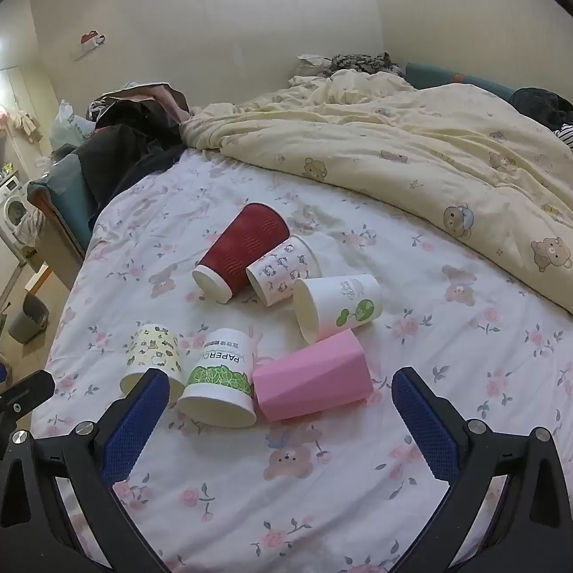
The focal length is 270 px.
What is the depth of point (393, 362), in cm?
25.4
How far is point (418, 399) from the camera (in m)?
0.082
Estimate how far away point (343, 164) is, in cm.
43.7
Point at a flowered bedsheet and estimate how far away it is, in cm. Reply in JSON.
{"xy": [219, 500], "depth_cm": 18.8}
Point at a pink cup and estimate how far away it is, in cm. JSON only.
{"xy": [326, 374], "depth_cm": 21.1}
